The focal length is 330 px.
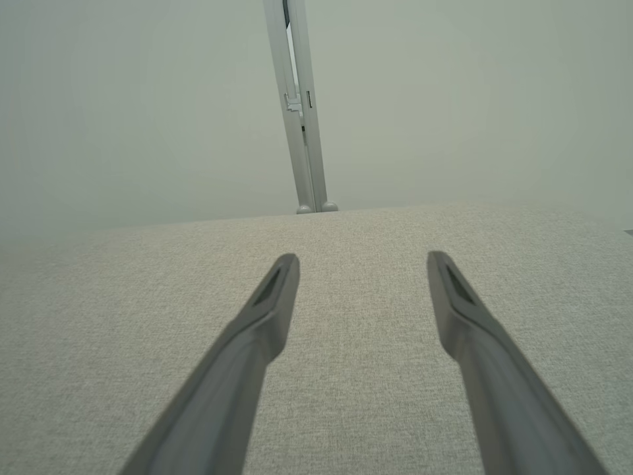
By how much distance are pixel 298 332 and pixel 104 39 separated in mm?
742

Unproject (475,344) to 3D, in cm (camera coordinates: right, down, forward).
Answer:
(3.6, 2.4, 7.0)

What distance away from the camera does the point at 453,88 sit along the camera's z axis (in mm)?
681

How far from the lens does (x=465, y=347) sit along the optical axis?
0.245 ft

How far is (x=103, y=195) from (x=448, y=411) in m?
0.900

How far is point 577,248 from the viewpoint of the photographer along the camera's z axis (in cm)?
32.2

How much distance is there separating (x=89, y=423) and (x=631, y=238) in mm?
543

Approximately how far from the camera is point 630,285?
263mm

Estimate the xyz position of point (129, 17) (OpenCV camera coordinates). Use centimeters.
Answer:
(-36.2, -42.8, 64.9)

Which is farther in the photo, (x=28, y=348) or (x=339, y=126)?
(x=339, y=126)

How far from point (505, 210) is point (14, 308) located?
581mm

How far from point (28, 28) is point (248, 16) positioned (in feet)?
1.431

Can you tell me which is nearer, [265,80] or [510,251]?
[510,251]

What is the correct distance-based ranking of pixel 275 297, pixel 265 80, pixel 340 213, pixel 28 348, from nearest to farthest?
1. pixel 275 297
2. pixel 28 348
3. pixel 340 213
4. pixel 265 80

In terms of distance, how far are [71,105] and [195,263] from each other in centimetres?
61.2

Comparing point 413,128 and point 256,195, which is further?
point 256,195

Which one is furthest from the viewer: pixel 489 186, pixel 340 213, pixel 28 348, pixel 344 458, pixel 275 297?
pixel 489 186

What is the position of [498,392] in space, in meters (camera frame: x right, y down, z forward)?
(0.036, 0.031, 0.061)

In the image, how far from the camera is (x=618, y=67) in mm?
631

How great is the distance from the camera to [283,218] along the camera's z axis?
478mm

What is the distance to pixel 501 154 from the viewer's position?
29.18 inches

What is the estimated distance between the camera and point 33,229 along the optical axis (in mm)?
881

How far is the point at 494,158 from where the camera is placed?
747 millimetres
